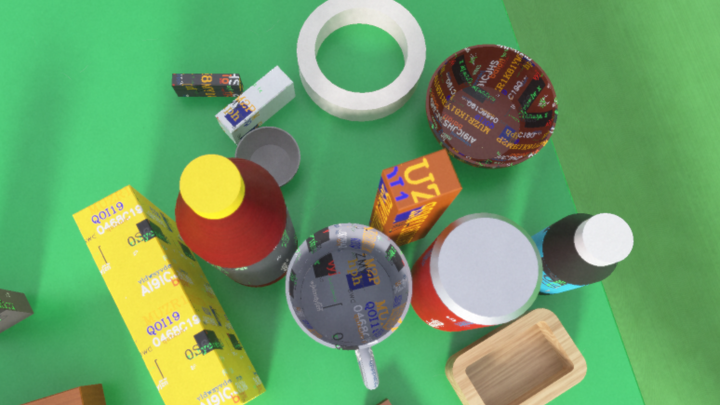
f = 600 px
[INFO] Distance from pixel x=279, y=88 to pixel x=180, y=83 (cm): 8
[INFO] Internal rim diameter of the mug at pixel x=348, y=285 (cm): 8
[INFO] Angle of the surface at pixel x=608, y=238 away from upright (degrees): 90
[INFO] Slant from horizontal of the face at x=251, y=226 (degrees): 62
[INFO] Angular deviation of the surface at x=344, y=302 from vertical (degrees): 90
